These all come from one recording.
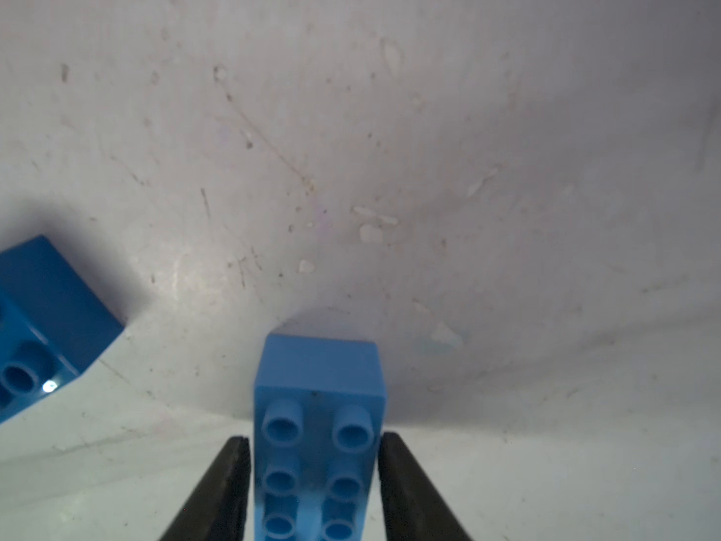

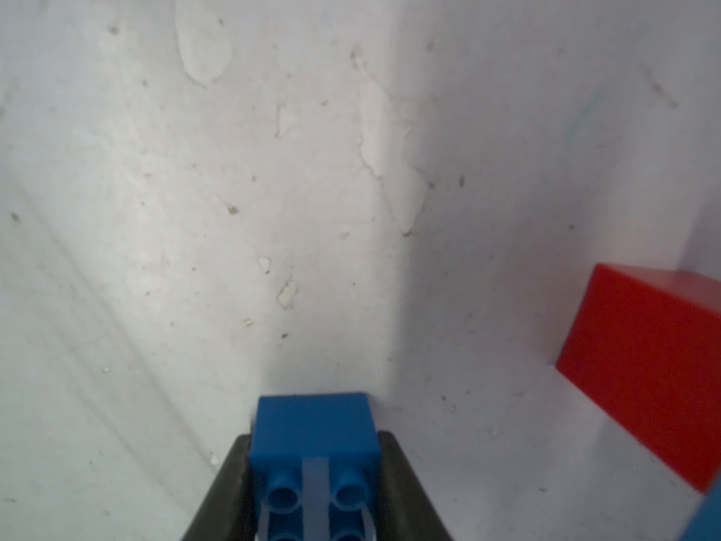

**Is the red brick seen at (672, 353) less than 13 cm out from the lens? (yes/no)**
Yes.

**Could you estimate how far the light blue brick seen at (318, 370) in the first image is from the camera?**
8.2 cm.

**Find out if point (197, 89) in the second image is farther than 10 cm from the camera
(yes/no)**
No.

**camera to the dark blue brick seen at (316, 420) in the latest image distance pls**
8.8 cm.

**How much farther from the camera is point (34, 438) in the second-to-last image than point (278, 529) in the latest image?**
2.2 cm.

